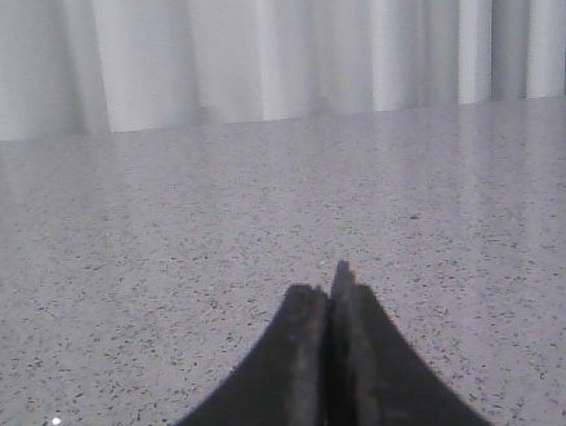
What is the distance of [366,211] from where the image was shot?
45.1 cm

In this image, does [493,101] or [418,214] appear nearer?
[418,214]

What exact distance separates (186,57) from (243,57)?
0.218 ft

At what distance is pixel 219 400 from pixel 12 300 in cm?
33.3

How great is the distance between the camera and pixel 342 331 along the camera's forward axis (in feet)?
0.34

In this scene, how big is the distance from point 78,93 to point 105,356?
532 millimetres

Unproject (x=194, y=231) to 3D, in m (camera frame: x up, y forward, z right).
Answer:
(-0.013, 0.446, -0.061)

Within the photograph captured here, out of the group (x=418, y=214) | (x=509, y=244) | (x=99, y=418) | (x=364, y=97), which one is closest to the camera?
(x=99, y=418)

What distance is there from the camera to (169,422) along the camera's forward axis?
26.1 cm

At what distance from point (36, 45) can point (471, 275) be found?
0.59m

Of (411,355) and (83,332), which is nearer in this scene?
(411,355)

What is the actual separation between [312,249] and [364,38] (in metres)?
0.41

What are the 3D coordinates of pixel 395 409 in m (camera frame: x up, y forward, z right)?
(-0.024, 0.076, 0.014)

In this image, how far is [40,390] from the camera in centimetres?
29.2

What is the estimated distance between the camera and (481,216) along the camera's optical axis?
0.42 meters

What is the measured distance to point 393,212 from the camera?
0.44 m

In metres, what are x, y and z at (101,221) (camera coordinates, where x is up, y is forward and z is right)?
(-0.006, 0.484, -0.134)

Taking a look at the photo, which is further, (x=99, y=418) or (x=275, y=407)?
(x=99, y=418)

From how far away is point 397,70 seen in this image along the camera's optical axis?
73.2 centimetres

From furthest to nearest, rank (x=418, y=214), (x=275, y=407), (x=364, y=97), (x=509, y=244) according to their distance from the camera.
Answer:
1. (x=364, y=97)
2. (x=418, y=214)
3. (x=509, y=244)
4. (x=275, y=407)

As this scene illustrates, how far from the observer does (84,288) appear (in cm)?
38.2

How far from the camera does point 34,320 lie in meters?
0.35

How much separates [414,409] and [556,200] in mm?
400
